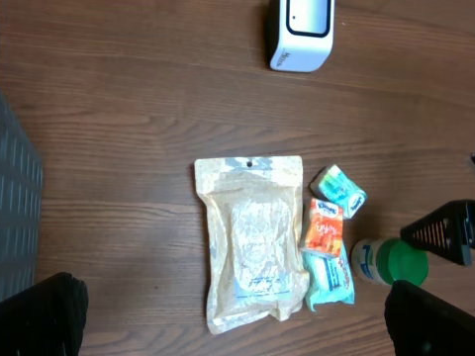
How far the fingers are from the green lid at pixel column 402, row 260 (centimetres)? roughly 39.8cm
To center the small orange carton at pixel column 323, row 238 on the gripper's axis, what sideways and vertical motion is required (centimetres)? right by 12.3cm, then down by 19.5cm
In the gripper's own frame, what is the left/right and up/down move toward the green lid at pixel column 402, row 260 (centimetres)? right by 22.1cm, then down by 20.7cm
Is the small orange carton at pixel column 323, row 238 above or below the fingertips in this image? above
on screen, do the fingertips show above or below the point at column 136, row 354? above
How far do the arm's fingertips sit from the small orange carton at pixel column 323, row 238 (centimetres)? roughly 36.9cm
